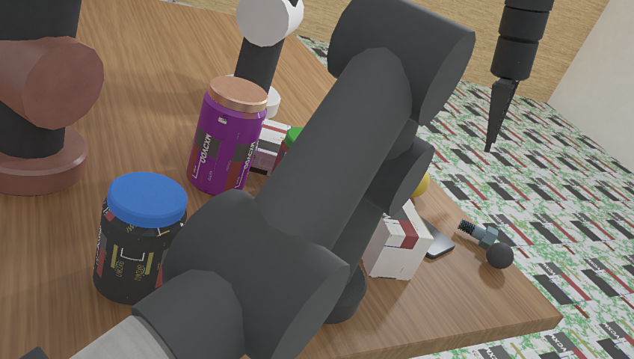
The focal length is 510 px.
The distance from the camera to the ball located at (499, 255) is 73.9 centimeters.
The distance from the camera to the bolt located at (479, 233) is 79.2 centimeters.
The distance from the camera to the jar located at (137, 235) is 43.9 centimeters.
